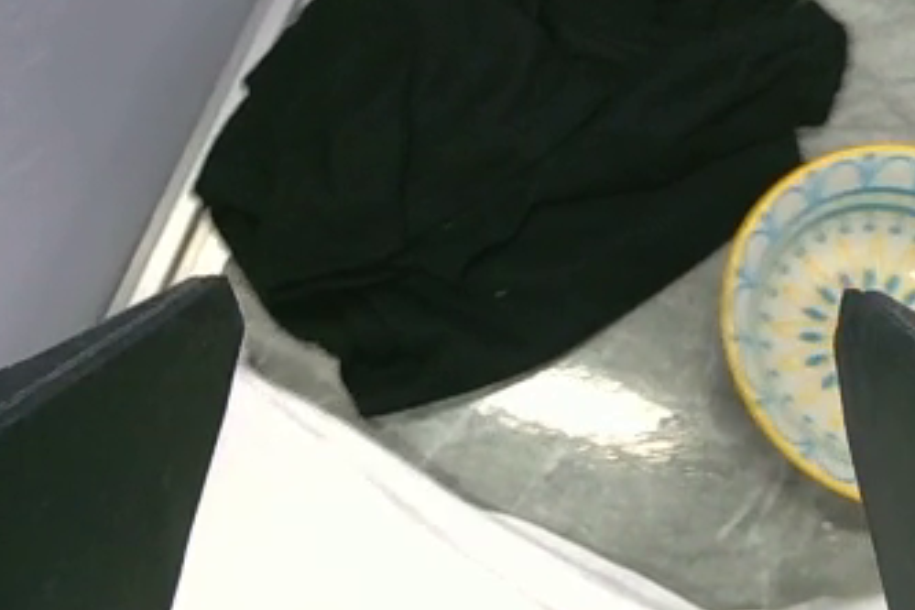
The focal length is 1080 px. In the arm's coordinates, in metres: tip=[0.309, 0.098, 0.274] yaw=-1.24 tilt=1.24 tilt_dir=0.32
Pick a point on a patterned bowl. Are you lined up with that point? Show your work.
Patterned bowl: pixel (905, 221)
Where the gripper would land if lowered vertically: (550, 482)
Error right in the picture ≈ 0.130 m
Error up in the picture ≈ 0.093 m
Picture right, in the arm's axes = (cos(yaw), sin(yaw)) = (cos(-1.24), sin(-1.24)) = (0.325, -0.946)
Picture up, in the arm's axes = (-sin(yaw), cos(yaw)) = (0.946, 0.325)
Move = error right · picture right + error up · picture up = 0.130 · (0.325, -0.946) + 0.093 · (0.946, 0.325) = (0.130, -0.093) m
Target = tip + move = (0.309, 0.098) + (0.130, -0.093) = (0.439, 0.005) m
Length of the move = √(0.130² + (-0.093)²) = 0.160 m
Lined up (within 0.02 m)? 0.160 ≥ 0.02, so no
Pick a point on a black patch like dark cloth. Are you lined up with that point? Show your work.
Black patch like dark cloth: pixel (545, 92)
Where the gripper would land if lowered vertically: (550, 482)
Error right in the picture ≈ -0.004 m
Error up in the picture ≈ 0.143 m
Picture right, in the arm's axes = (cos(yaw), sin(yaw)) = (cos(-1.24), sin(-1.24)) = (0.325, -0.946)
Picture up, in the arm's axes = (-sin(yaw), cos(yaw)) = (0.946, 0.325)
Move = error right · picture right + error up · picture up = -0.004 · (0.325, -0.946) + 0.143 · (0.946, 0.325) = (0.134, 0.050) m
Target = tip + move = (0.309, 0.098) + (0.134, 0.050) = (0.443, 0.148) m
Length of the move = √(0.134² + 0.050²) = 0.143 m
Lined up (within 0.02 m)? 0.143 ≥ 0.02, so no
